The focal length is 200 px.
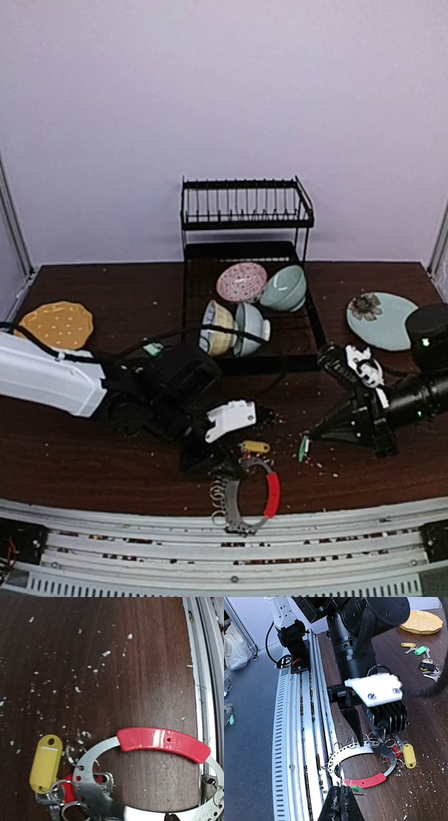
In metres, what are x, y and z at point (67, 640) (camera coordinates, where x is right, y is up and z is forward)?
(-0.047, 0.070, 0.190)

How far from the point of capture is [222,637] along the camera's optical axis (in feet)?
0.70

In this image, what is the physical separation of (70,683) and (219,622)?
207 mm

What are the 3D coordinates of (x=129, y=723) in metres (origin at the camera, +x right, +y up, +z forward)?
(0.014, -0.012, 0.164)

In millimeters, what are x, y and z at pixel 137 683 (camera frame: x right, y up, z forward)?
(23, 23, 176)

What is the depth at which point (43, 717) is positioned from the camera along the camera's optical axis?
0.535 ft

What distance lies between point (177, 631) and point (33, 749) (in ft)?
0.62

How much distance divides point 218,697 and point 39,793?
189mm

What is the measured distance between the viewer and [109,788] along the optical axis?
142mm

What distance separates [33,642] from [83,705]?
9.3 cm

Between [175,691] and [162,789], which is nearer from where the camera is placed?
[162,789]

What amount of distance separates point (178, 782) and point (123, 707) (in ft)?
0.26

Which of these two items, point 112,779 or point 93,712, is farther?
point 93,712

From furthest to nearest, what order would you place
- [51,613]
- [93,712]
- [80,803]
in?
[51,613]
[93,712]
[80,803]

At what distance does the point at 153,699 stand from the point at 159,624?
94 mm

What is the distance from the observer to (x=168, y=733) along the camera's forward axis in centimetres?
15.1

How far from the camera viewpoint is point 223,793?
14.4cm

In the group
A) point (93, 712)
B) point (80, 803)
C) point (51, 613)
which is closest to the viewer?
point (80, 803)

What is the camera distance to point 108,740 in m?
0.15

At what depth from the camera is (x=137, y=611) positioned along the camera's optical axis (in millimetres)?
208

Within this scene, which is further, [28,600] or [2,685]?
[28,600]

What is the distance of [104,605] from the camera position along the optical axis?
0.21 meters

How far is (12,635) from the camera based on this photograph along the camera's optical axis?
0.19 meters
